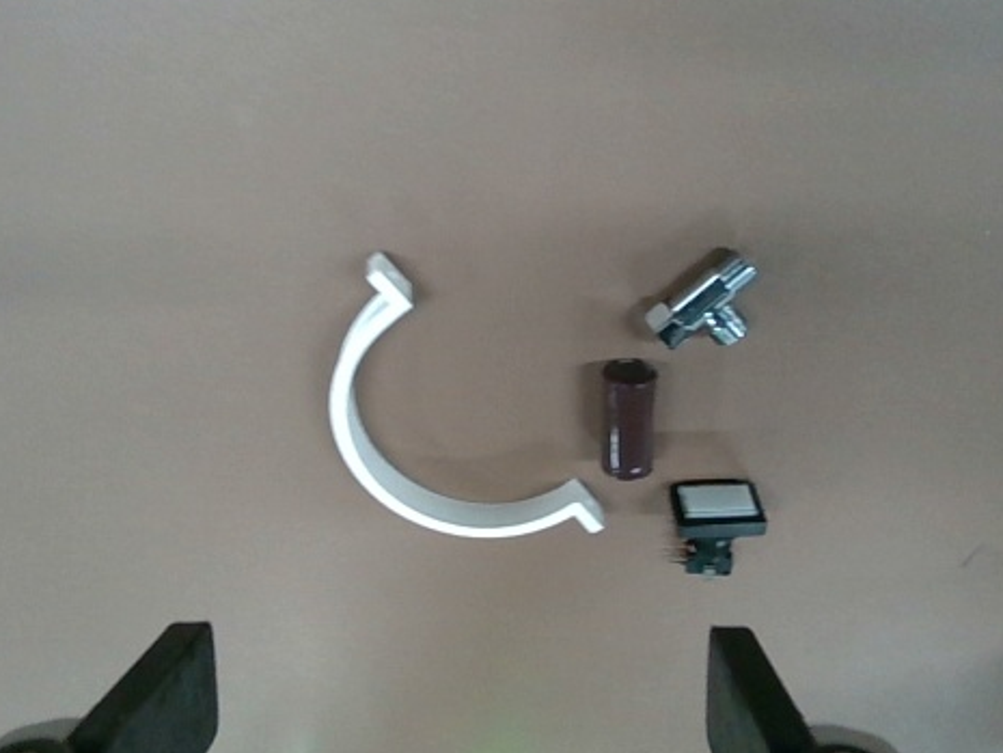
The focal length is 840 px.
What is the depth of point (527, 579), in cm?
52.3
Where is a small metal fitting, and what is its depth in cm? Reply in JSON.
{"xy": [702, 305], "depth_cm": 42.3}
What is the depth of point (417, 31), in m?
0.379
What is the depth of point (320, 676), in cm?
55.8
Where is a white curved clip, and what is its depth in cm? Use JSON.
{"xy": [447, 514], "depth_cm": 48.6}
